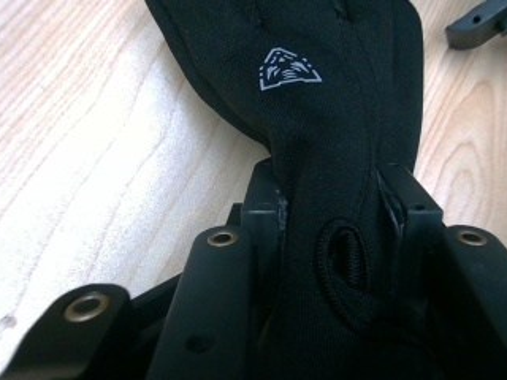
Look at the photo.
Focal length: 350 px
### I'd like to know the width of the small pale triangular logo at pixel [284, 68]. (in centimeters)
1.4cm wide.

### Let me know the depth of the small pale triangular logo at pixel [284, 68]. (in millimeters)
It's 102mm away.

